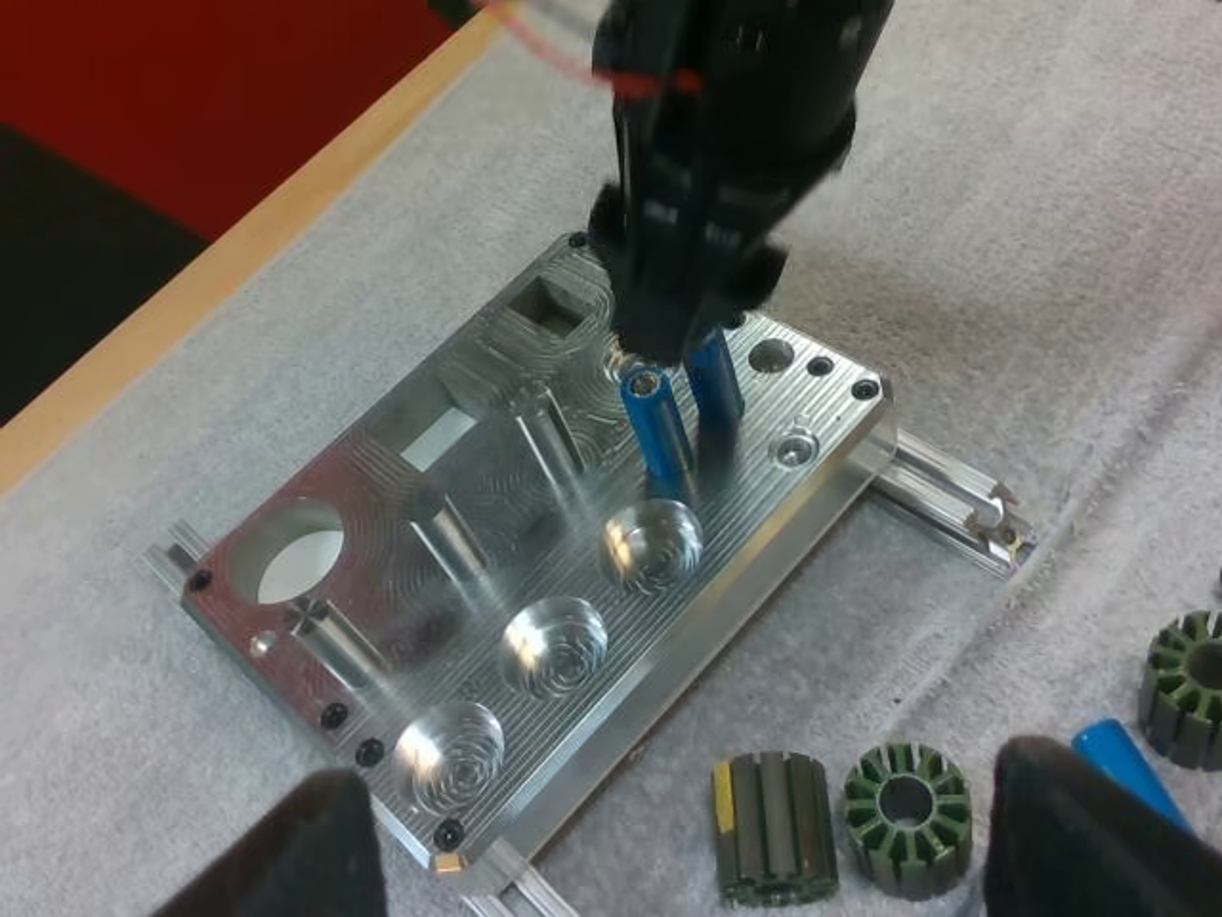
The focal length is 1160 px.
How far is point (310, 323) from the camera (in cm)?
60.4
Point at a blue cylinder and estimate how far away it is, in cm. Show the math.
Location: (646, 392)
Opposite edges: (634, 429), (678, 415)
Size in pixels = sqrt((678 - 634)^2 + (429 - 415)^2) = 46 px
True size ≈ 1.6 cm
Depth = focal length * true size / size in pixels = 1160 * 1.6 / 46 = 40.3 cm
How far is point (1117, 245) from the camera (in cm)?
51.2
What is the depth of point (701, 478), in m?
0.424
